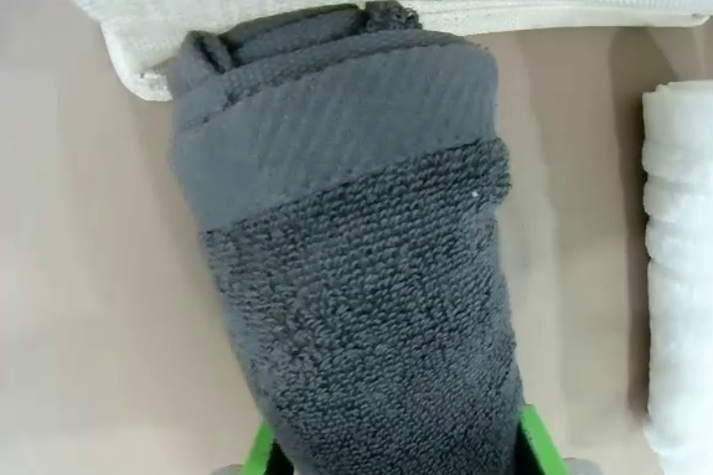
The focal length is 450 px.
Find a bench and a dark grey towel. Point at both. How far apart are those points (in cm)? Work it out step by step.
Bench: at (84, 304), depth ≈ 13.1 cm
Dark grey towel: at (358, 292), depth ≈ 8.5 cm
Difference across the image ≈ 10.1 cm
Depth difference = 13.1 - 8.5 = 4.6 cm
Straight-line distance = √(difference across the image² + depth difference²) = √(10.1² + 4.6²) = 11.1 cm
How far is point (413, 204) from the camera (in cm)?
8.2
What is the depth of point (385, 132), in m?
0.077
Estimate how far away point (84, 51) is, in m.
0.107
